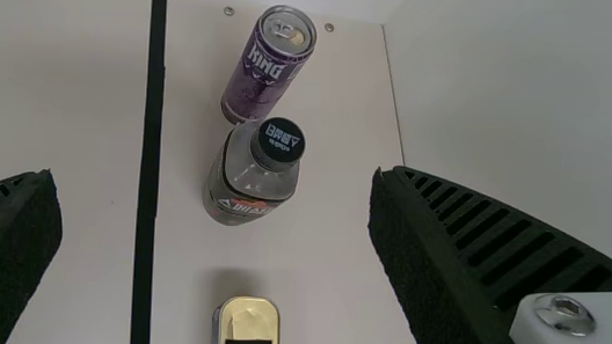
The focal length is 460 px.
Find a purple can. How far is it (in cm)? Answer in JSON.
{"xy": [282, 42], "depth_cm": 40.0}
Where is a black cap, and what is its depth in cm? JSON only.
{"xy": [278, 141], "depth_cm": 34.6}
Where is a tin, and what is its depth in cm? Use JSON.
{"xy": [245, 326], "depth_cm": 40.6}
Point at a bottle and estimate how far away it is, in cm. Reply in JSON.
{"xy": [253, 176], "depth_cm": 36.6}
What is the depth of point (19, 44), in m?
0.49
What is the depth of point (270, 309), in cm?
41.5
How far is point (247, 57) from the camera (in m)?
0.43
